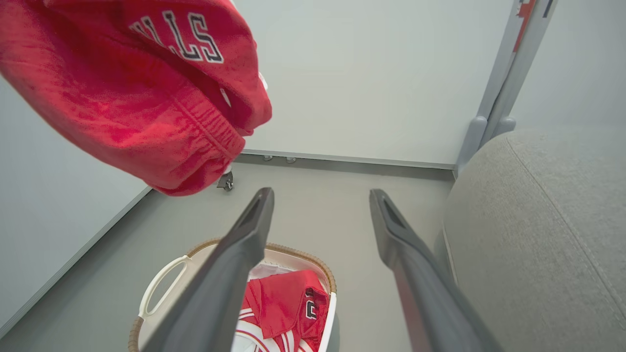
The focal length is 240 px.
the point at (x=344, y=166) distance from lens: 87.6 centimetres
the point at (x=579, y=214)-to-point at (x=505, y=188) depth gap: 8.7 centimetres
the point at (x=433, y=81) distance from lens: 59.6 centimetres
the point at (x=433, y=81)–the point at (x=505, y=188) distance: 37.4 centimetres
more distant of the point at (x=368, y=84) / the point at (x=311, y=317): the point at (x=368, y=84)
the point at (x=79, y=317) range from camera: 52.5 centimetres
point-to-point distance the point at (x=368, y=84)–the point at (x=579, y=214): 50.7 centimetres
